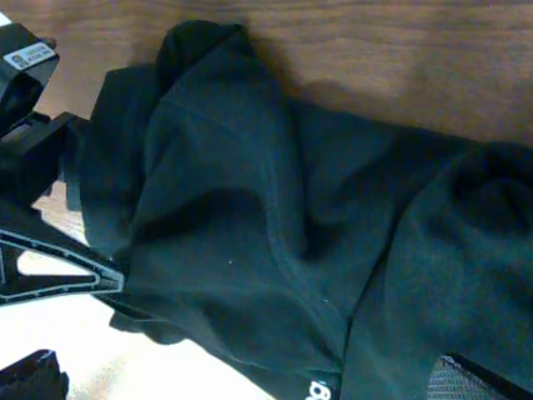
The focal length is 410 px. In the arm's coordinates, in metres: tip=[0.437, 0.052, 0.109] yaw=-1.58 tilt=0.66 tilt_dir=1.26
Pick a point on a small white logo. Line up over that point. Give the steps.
Small white logo: pixel (317, 399)
Spot straight below the gripper: (374, 270)
Gap right in the picture ≈ -0.024 m
Gap up in the picture ≈ -0.074 m
Picture right, in the arm's axes = (cos(yaw), sin(yaw)) = (cos(-1.58), sin(-1.58)) = (-0.009, -1.000)
Picture up, in the arm's axes = (-sin(yaw), cos(yaw)) = (1.000, -0.009)
Move = gap right × picture right + gap up × picture up = -0.024 × (-0.009, -1.000) + (-0.074) × (1.000, -0.009) = (-0.074, 0.025) m
New position = tip + move = (0.437, 0.052) + (-0.074, 0.025) = (0.363, 0.077) m
Distance to move = √((-0.074)² + 0.025²) = 0.078 m
Lined up before the move (within 0.02 m)? 0.078 ≥ 0.02, so no
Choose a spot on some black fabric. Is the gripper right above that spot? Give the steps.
Black fabric: pixel (351, 245)
Spot straight below the gripper: (374, 270)
Gap right in the picture ≈ -0.010 m
Gap up in the picture ≈ 0.009 m
Picture right, in the arm's axes = (cos(yaw), sin(yaw)) = (cos(-1.58), sin(-1.58)) = (-0.009, -1.000)
Picture up, in the arm's axes = (-sin(yaw), cos(yaw)) = (1.000, -0.009)
Move = gap right × picture right + gap up × picture up = -0.010 × (-0.009, -1.000) + 0.009 × (1.000, -0.009) = (0.009, 0.010) m
New position = tip + move = (0.437, 0.052) + (0.009, 0.010) = (0.446, 0.062) m
Distance to move = √(0.009² + 0.010²) = 0.013 m
Lined up (within 0.02 m)? 0.013 < 0.02, so yes
